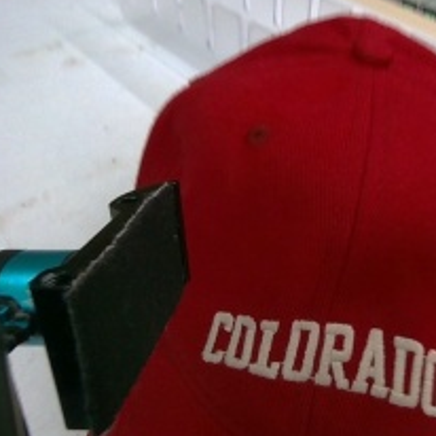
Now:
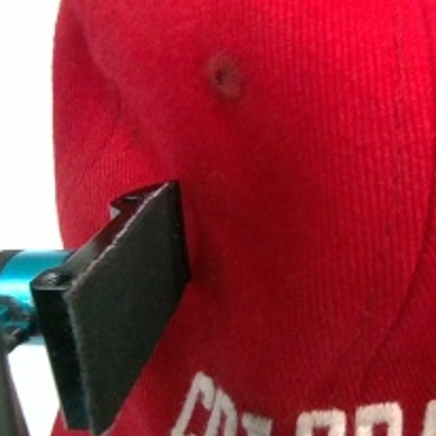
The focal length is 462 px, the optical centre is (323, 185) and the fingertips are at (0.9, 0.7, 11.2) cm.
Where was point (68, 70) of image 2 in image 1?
[157, 139]
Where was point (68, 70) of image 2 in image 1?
[157, 139]
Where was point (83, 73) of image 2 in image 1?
[166, 140]
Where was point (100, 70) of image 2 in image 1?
[177, 137]
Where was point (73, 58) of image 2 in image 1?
[162, 132]
